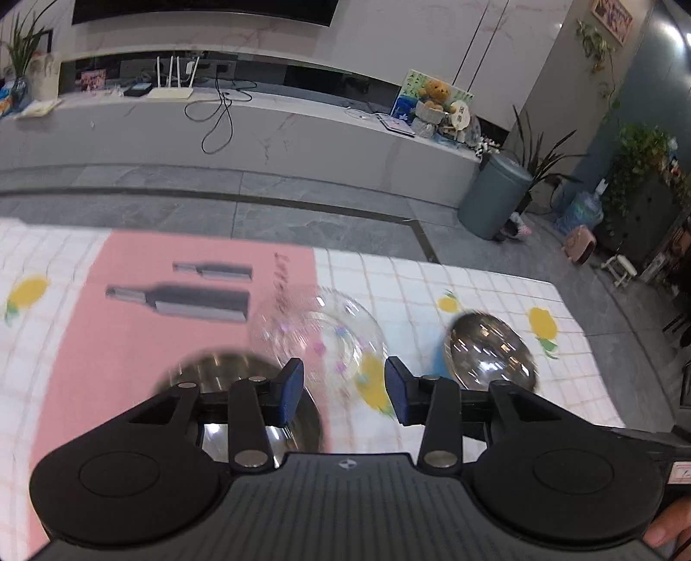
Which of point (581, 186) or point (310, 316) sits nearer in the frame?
point (310, 316)

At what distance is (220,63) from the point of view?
1.105 m

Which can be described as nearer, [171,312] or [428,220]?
[171,312]

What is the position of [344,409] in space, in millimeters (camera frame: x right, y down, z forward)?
(-1, 121, 305)

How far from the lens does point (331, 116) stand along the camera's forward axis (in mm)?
1246

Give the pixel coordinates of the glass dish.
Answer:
(324, 332)

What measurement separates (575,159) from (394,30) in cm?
159.9

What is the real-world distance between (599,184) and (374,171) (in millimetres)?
1860

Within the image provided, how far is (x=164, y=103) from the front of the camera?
0.980 metres

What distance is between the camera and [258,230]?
3.511ft

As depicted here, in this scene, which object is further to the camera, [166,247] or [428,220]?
[428,220]

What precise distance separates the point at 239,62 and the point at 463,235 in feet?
4.457

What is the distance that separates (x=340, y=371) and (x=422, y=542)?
30.0 cm

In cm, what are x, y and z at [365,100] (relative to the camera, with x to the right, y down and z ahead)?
(9.6, -94.0, 142.5)

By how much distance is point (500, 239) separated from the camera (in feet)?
5.063

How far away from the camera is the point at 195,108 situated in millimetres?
1031

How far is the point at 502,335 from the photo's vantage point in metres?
0.349

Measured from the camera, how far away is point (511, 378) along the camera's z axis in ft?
1.074
